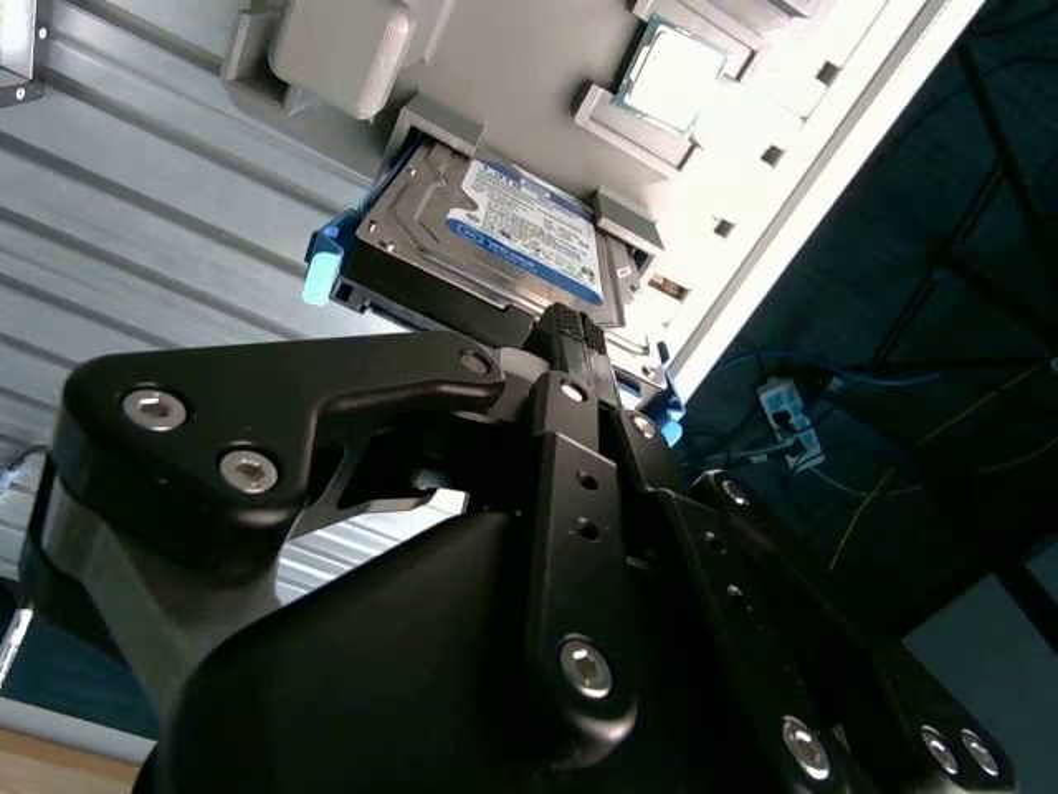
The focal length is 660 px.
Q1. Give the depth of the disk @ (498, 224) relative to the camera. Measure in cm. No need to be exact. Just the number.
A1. 23

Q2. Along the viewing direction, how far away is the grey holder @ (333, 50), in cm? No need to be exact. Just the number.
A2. 16

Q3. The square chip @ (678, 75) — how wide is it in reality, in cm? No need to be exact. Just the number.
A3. 4

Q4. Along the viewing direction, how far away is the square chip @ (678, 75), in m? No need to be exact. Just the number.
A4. 0.28

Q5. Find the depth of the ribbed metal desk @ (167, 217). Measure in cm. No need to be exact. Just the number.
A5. 33

